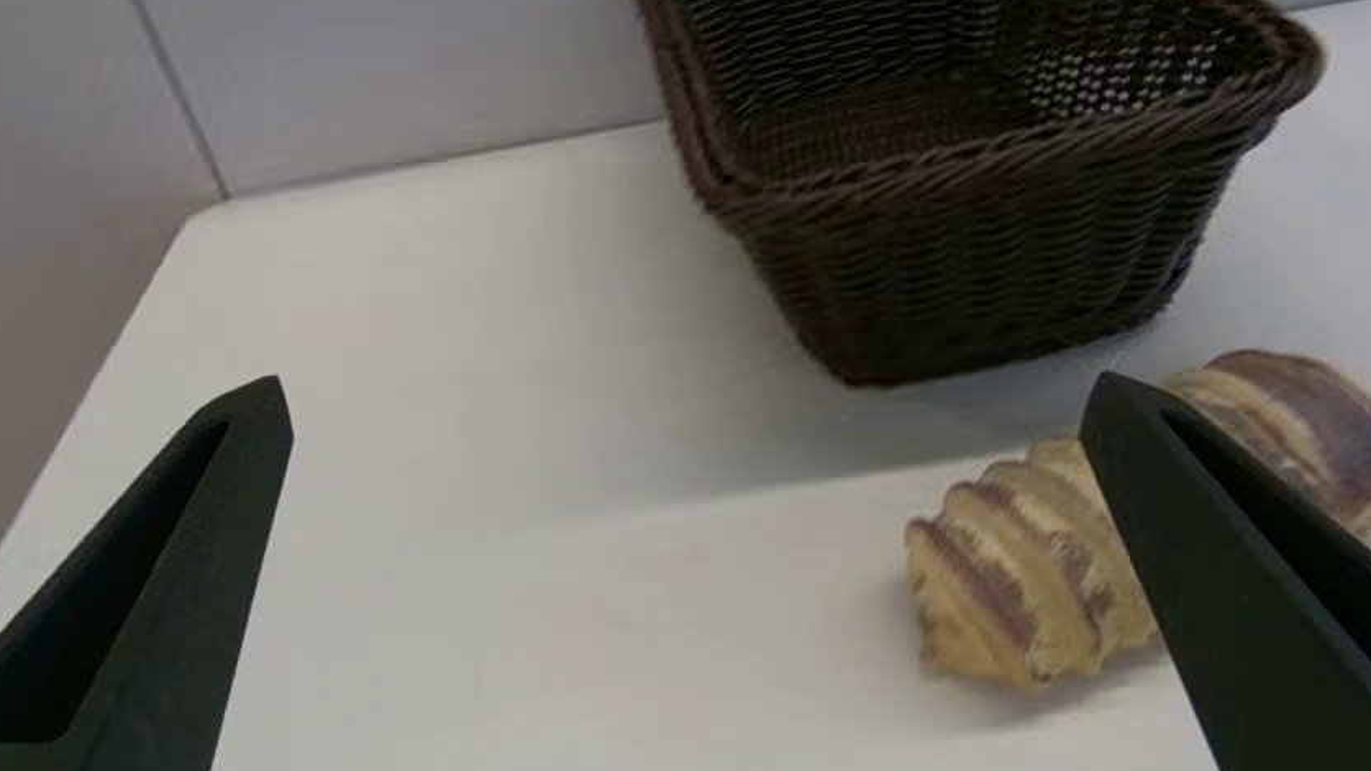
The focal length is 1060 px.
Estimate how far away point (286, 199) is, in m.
0.628
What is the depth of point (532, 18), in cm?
57.8
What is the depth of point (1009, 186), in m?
0.321
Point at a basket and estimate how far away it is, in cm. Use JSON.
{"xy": [979, 87], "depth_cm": 54.5}
